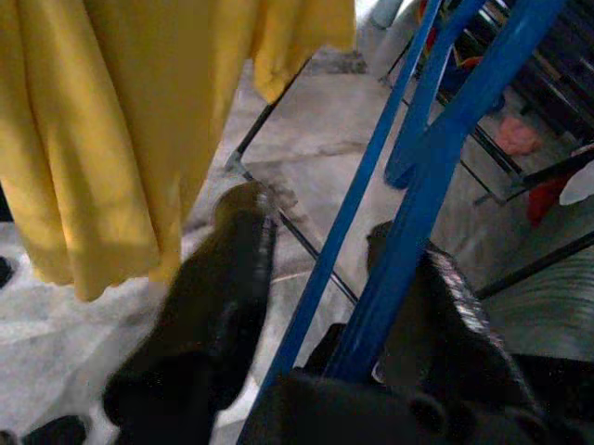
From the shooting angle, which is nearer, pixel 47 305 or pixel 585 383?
pixel 585 383

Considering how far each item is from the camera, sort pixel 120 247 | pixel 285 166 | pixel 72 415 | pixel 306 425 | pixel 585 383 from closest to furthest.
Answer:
pixel 306 425 → pixel 585 383 → pixel 120 247 → pixel 72 415 → pixel 285 166

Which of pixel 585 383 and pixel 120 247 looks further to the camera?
pixel 120 247

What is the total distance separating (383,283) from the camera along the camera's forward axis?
66 mm

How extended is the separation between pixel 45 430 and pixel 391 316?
0.750m

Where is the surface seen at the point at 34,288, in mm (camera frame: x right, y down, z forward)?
(-497, 134, 711)

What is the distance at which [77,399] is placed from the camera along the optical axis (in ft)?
2.067

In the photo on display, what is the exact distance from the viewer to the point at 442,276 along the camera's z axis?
70 mm

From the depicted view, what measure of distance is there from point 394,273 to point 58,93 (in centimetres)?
21.3

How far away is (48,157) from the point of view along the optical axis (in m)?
0.224

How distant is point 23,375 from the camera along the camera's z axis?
63.5 centimetres

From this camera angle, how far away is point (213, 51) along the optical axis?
280 mm

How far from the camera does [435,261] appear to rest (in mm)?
73

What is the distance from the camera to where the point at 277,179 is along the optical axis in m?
0.956

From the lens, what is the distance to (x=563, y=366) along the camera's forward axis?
0.107m

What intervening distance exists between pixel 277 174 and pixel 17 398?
675 mm

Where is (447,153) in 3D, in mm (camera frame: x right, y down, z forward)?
(27, -12, 68)

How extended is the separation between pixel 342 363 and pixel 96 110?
0.213 metres

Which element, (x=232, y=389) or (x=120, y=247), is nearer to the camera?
(x=232, y=389)

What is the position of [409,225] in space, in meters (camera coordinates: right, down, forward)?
(0.020, 0.001, 0.068)

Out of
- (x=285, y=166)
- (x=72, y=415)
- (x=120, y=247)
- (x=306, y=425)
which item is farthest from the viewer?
(x=285, y=166)

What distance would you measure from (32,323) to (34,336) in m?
0.026

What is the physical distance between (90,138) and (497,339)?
23.9cm
